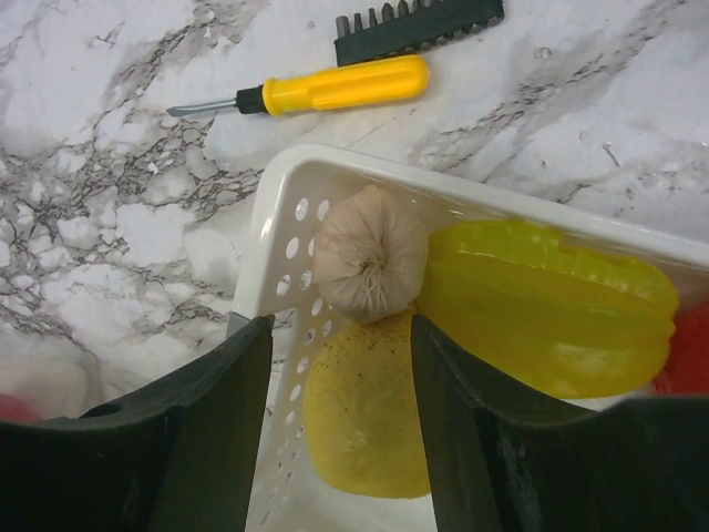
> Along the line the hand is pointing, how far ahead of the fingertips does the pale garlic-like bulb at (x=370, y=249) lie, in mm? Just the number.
22
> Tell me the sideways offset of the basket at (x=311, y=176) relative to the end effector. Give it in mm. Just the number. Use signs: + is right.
-9
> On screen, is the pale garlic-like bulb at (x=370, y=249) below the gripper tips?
no
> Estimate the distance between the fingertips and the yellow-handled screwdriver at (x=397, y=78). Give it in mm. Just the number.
116
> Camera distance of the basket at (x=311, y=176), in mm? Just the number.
147
